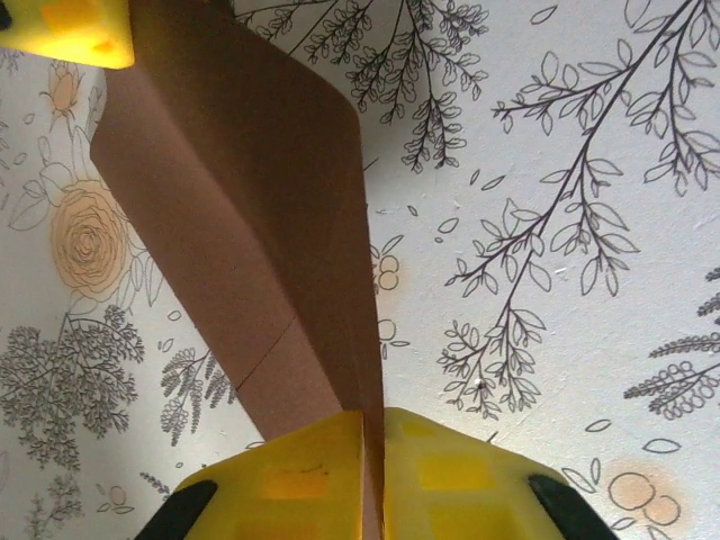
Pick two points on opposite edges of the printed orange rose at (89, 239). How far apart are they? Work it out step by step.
Physical size ≈ 4.1 cm
Endpoints: (85, 181), (94, 297)
Apparent size = √((94 − 85)² + (297 − 181)²) = 116 px
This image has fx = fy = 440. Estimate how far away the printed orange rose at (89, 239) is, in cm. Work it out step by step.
Depth = focal length × physical size ÷ apparent size = 440 × 4.1 ÷ 116 = 15.6 cm
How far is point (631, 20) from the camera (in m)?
0.089
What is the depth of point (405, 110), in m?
0.108
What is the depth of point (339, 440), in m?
0.077
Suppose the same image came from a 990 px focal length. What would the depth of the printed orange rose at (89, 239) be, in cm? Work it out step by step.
Depth = focal length × physical size ÷ apparent size = 990 × 4.1 ÷ 116 = 35.0 cm
